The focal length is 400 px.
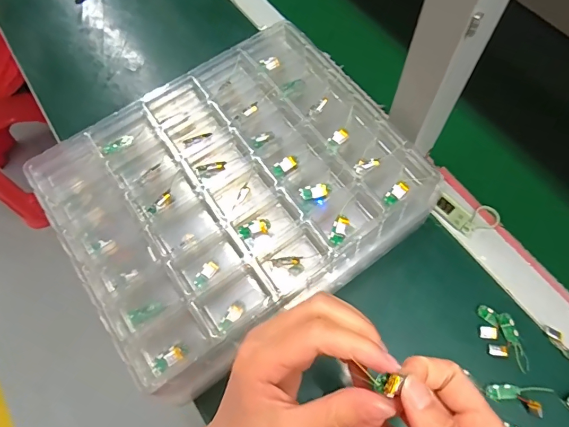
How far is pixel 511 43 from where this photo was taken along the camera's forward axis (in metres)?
0.839

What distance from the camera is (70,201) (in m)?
0.376

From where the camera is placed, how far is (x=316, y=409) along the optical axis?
0.692 ft

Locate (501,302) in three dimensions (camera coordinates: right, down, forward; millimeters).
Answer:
(210, 86, 387)

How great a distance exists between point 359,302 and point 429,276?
0.075 meters

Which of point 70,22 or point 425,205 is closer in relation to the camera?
point 425,205

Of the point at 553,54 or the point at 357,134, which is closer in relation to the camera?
the point at 357,134

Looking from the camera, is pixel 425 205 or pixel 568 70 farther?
pixel 568 70

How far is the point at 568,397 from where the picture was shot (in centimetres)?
34.8

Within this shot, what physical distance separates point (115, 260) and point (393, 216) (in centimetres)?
24.6

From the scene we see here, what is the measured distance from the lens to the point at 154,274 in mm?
337

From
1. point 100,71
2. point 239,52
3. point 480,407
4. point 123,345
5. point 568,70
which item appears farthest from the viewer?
point 568,70

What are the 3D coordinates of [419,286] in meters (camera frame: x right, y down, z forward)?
(0.134, 0.073, 0.400)

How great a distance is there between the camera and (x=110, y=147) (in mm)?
382

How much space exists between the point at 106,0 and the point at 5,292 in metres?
1.079

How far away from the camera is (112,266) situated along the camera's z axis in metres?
0.357

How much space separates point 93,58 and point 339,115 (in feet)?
1.201

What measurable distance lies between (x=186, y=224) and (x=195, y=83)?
0.462 feet

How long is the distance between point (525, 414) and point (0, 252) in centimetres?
143.6

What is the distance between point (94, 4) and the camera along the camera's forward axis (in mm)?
582

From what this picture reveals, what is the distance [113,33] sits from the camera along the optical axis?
0.560m

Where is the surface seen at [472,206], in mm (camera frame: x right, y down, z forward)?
(206, -8, 435)

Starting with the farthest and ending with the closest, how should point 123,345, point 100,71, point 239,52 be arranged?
point 100,71
point 239,52
point 123,345
